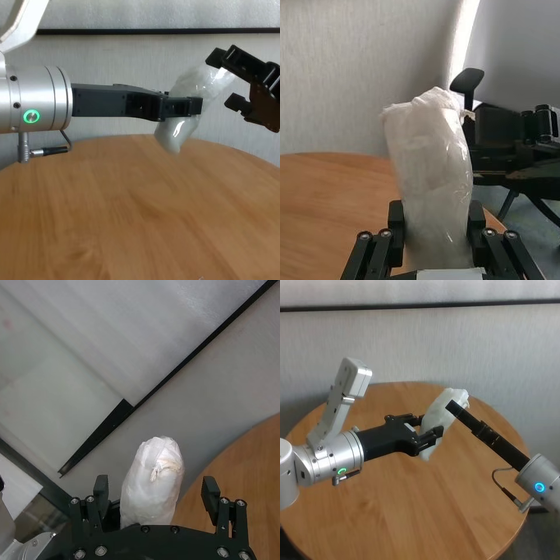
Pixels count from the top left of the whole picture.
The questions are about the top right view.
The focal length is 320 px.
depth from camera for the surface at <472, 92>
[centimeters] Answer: 124.5 cm
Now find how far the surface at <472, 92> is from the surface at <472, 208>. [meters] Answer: 1.112 m
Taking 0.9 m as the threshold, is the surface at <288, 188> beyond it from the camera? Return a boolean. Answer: false
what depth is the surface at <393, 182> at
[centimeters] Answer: 50.4 cm
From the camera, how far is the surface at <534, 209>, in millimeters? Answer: 1592 mm
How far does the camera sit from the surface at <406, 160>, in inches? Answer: 6.8 in
